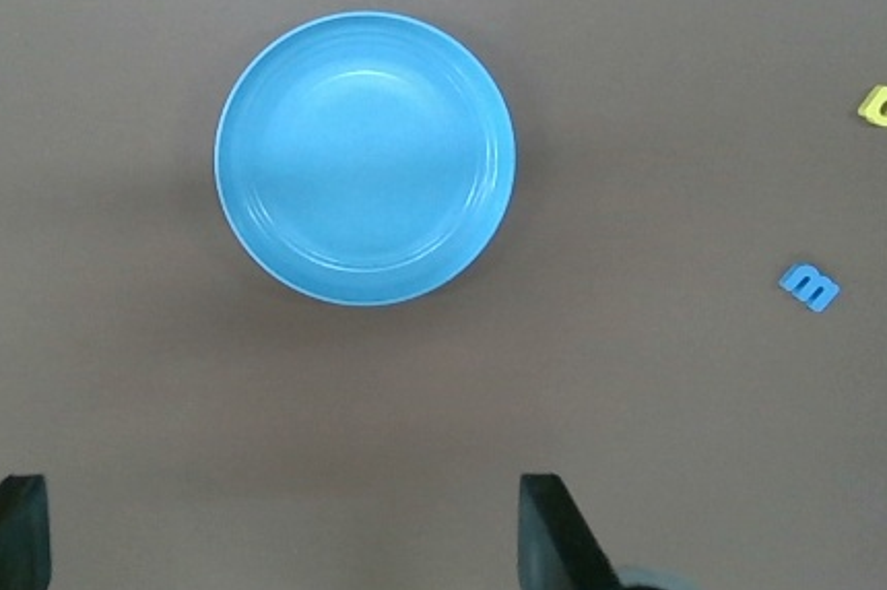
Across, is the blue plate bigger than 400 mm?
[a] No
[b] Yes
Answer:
[a] No
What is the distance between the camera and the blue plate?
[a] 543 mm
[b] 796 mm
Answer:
[a] 543 mm
